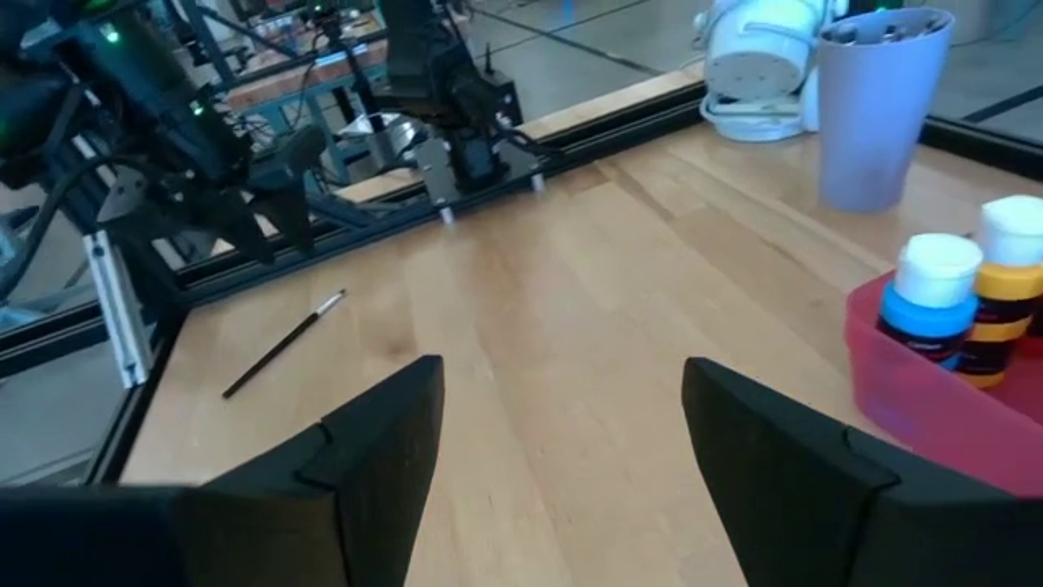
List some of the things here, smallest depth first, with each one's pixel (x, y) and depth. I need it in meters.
1. pink plastic bin: [994, 437]; 0.209 m
2. paint bottle: [929, 305]; 0.225 m
3. paint bottle: [1009, 281]; 0.234 m
4. lavender plastic cup: [880, 72]; 0.348 m

